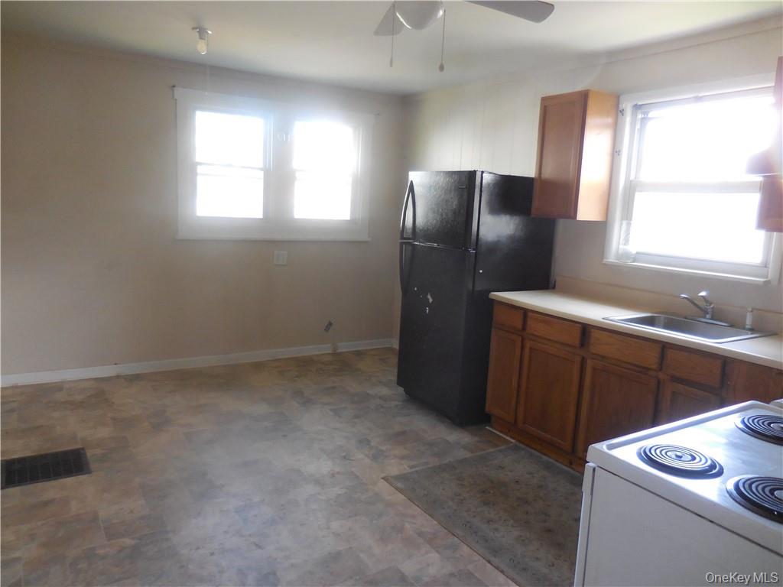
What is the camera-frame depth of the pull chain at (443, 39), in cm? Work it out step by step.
Edges: (443, 9), (442, 72)
Real span across the view ~ 25.1 cm
Span in pixels = sqrt((443 - 442)**2 + (72 - 9)**2) = 63 px
Focal length ~ 570 px
Depth = focal length * real span / span in pixels = 570 * 25.1 / 63 = 227.1 cm
